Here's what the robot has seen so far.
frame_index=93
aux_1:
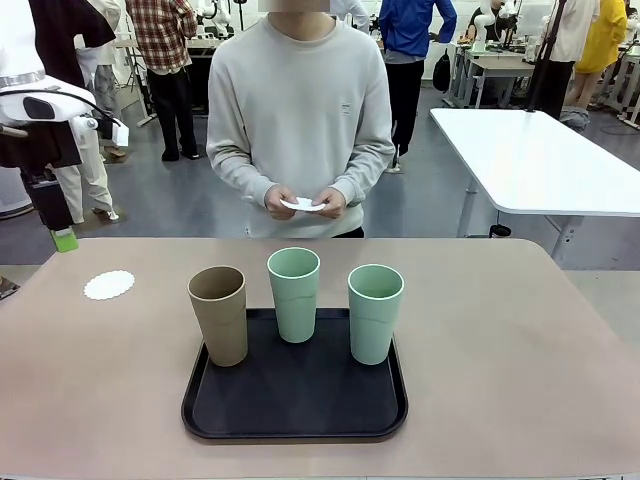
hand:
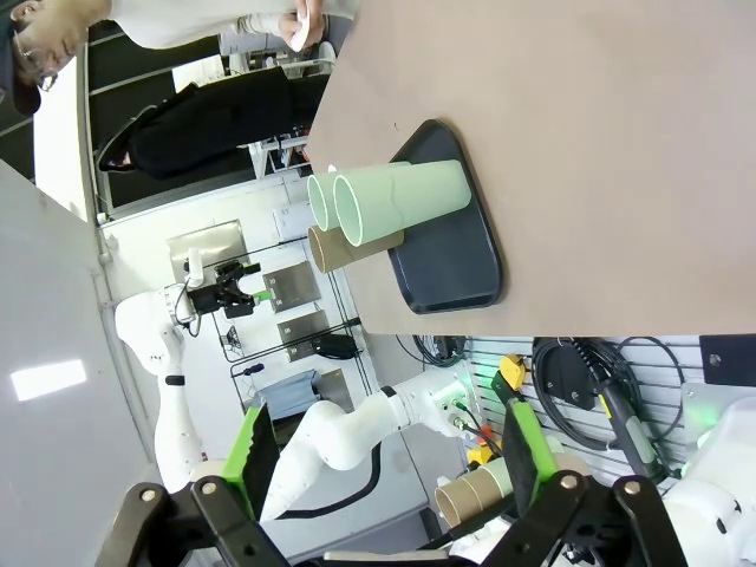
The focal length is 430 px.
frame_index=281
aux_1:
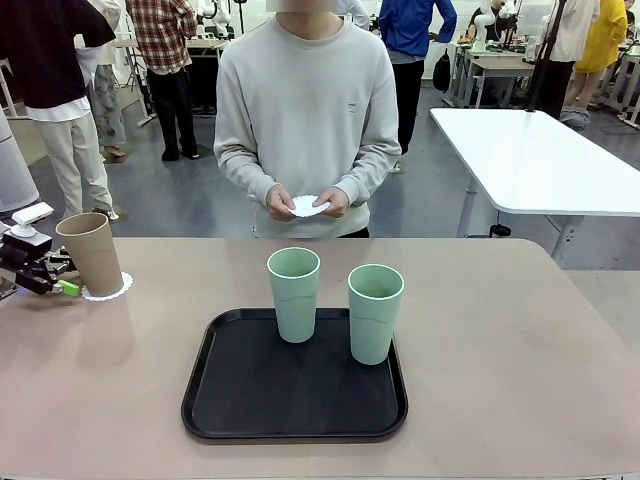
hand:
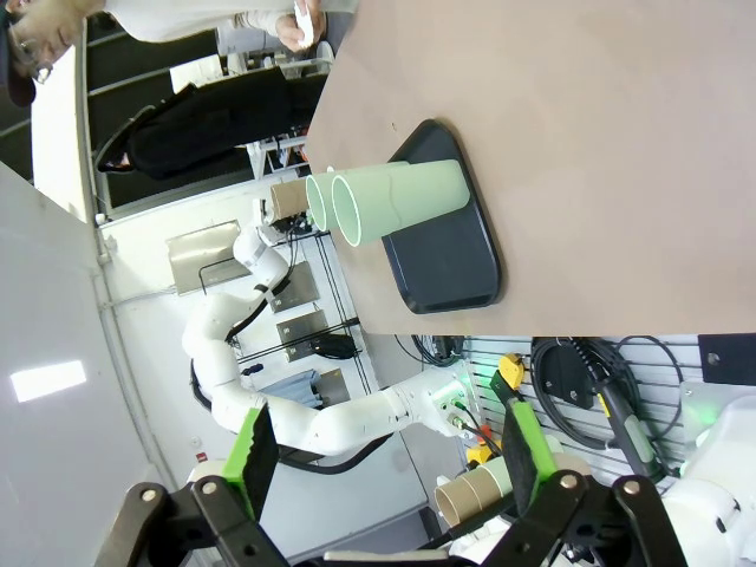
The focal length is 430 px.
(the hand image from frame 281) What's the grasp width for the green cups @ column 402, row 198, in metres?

Measured across, the green cups @ column 402, row 198 comes to 0.072 meters.

